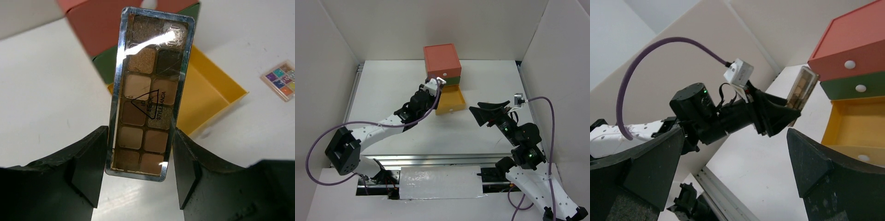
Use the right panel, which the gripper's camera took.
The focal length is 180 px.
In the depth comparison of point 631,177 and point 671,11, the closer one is point 631,177.
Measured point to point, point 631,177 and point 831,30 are 57.3 cm apart.
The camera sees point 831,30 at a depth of 49.9 cm.
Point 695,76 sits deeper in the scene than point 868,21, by 44.7 cm.
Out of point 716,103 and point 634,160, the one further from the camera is point 716,103.
